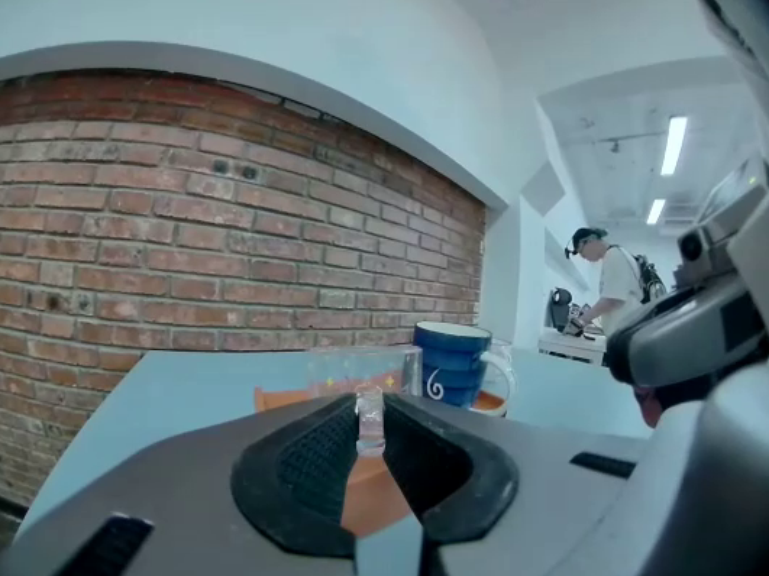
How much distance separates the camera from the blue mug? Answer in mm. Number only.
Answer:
167
